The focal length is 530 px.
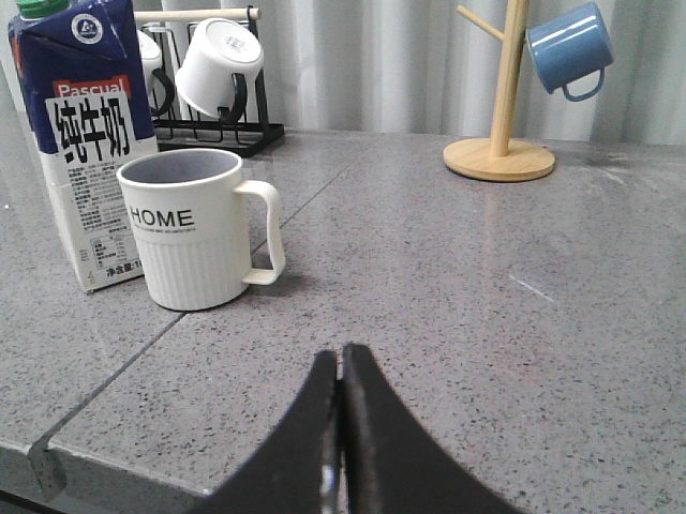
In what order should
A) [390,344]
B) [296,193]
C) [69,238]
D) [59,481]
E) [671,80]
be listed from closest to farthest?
[59,481] < [390,344] < [69,238] < [296,193] < [671,80]

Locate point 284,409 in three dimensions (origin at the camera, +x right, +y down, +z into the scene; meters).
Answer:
(-0.030, 0.089, 0.286)

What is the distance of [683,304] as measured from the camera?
361mm

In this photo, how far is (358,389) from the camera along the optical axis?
0.093m

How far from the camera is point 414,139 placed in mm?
754

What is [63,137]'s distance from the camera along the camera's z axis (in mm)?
351

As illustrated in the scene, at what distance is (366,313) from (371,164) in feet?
1.089

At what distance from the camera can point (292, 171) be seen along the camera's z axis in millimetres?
646

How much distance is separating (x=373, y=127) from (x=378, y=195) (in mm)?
282

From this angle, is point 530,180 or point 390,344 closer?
point 390,344

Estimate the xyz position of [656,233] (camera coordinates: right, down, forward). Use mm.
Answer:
(272, -9, 457)

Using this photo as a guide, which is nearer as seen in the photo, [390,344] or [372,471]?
[372,471]

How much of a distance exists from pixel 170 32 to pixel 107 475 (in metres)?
0.639

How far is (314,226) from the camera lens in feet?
1.633

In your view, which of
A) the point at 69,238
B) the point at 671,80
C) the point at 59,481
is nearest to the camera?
the point at 59,481

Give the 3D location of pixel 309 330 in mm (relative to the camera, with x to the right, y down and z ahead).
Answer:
(-20, 57, 349)

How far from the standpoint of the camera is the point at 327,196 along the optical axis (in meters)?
0.568

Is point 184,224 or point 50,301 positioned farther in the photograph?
point 50,301

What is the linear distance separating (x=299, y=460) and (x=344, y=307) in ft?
0.987

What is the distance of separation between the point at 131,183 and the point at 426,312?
0.211 meters

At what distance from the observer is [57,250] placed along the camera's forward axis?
47.6 cm

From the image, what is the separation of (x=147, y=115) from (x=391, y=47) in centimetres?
45.7

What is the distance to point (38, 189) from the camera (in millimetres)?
625
